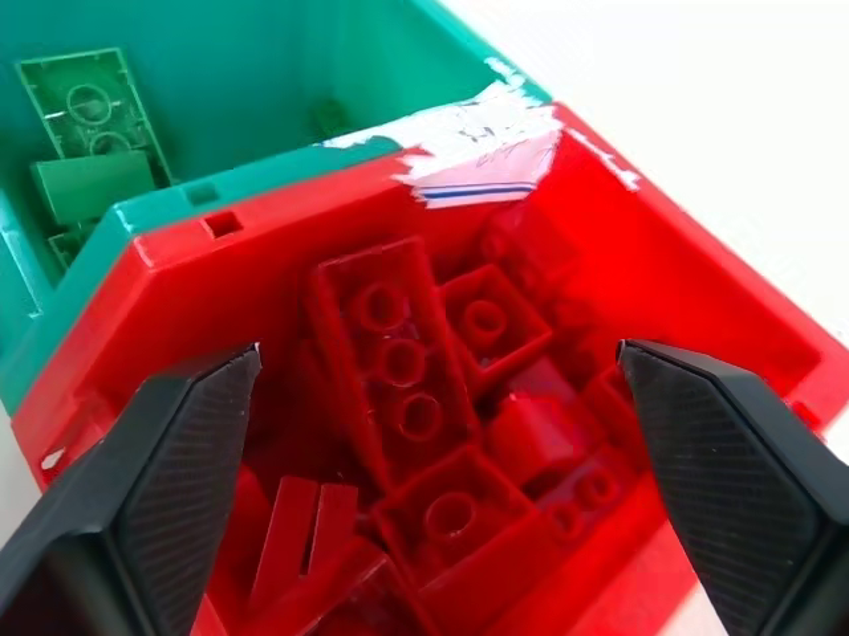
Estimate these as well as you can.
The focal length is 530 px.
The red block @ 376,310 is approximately 3.3 cm in width.
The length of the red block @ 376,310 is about 6.0 cm.
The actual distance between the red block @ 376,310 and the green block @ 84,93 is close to 12.3 cm.
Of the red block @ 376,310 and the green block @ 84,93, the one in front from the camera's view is the red block.
